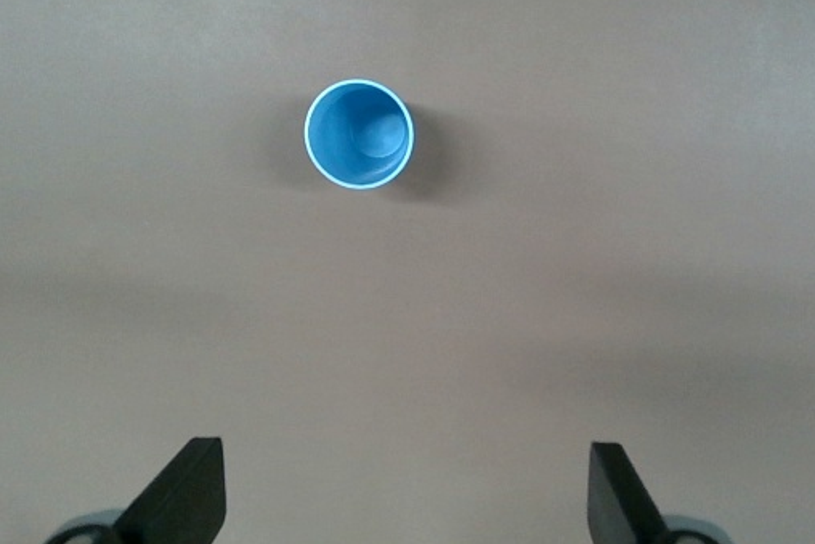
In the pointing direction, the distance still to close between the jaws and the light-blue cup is 0.396 m.
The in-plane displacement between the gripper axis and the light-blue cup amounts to 0.069 m to the left and 0.102 m up.
